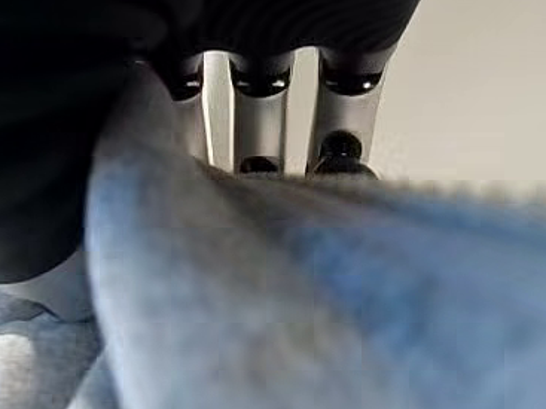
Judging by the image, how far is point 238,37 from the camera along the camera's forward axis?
3.67 inches

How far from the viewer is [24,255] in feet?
0.32

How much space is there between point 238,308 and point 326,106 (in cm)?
7.6

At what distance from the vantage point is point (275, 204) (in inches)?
4.61

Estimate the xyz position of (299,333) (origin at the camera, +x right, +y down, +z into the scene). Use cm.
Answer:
(0.5, 2.6, 9.4)

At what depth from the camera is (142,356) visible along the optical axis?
0.08 m

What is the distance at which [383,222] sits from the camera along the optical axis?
115 mm

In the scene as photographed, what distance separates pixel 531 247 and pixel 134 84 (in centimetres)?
9.5

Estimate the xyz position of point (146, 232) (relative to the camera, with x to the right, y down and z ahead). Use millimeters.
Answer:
(-25, 6, 93)

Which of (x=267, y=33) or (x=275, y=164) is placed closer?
(x=267, y=33)

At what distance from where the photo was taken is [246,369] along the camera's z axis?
3.32 inches

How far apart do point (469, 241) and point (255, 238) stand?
0.161 ft

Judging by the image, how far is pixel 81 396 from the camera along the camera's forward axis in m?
0.10

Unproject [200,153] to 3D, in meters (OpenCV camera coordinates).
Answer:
(-0.018, -0.013, 0.117)

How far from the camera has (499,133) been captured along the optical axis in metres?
0.62

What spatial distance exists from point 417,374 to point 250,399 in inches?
1.31

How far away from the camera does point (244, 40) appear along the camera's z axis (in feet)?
0.31

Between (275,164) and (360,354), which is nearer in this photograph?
(360,354)

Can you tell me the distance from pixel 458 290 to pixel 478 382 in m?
0.02

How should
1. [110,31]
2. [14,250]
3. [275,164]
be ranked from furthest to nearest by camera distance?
[275,164], [14,250], [110,31]

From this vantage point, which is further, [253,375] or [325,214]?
[325,214]

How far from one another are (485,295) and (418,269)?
14mm

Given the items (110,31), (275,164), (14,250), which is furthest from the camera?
(275,164)
